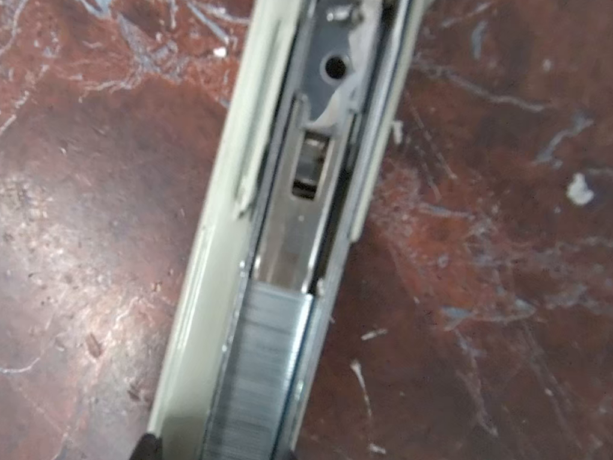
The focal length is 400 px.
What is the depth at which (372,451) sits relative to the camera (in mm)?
111

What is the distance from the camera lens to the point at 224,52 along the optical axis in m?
0.093

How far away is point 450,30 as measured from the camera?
100mm

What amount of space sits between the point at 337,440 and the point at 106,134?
0.305ft

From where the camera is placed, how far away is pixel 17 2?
83 mm

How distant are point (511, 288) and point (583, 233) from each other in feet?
0.063

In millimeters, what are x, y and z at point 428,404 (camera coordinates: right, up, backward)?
(28, -40, -112)

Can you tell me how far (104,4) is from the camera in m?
0.087

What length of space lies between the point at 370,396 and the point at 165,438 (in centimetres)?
5.5

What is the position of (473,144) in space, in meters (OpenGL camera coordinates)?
(0.036, 0.018, -0.104)

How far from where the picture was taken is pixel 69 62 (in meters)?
0.087

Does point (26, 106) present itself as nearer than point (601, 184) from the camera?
Yes

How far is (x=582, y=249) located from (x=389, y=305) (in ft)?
0.145

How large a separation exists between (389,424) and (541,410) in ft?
0.117

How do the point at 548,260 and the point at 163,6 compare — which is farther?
the point at 548,260

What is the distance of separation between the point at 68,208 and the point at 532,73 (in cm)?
11.2

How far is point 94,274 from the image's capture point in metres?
0.094

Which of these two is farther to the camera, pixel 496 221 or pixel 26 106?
pixel 496 221

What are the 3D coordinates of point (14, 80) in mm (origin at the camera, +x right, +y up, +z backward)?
(-71, 35, -85)

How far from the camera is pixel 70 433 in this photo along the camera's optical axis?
9.9 centimetres

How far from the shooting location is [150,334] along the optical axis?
99mm
